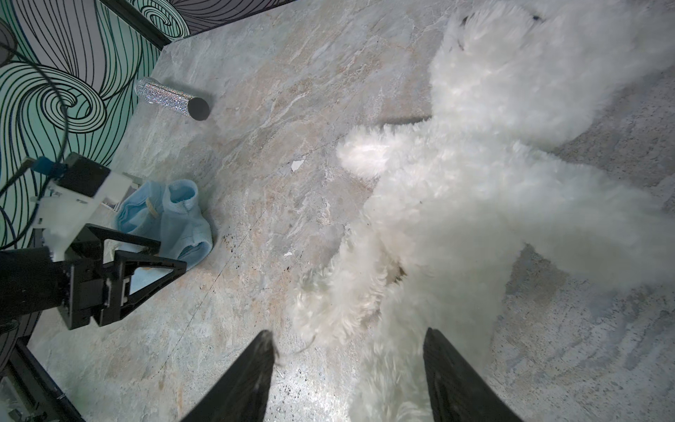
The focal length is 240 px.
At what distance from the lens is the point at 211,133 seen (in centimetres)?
42.6

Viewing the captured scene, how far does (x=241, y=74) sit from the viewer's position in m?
0.442

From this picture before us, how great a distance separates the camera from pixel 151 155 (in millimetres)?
493

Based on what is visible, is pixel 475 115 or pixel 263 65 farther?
pixel 263 65

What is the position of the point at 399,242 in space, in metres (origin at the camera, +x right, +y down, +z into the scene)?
(0.039, 0.024, 0.175)

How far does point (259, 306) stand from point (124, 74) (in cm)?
71.5

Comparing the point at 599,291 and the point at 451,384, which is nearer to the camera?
the point at 451,384

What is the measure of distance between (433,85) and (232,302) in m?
0.312

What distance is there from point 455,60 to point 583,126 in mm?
95

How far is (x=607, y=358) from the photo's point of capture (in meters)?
0.159

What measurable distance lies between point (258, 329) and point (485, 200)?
0.263 metres

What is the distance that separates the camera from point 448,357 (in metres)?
0.075

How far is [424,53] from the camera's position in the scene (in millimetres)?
288

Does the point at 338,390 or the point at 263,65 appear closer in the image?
the point at 338,390

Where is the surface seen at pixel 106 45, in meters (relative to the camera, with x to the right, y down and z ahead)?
(-0.585, -0.368, 0.576)

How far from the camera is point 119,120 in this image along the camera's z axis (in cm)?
60.6

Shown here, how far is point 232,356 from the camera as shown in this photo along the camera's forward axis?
0.277 metres
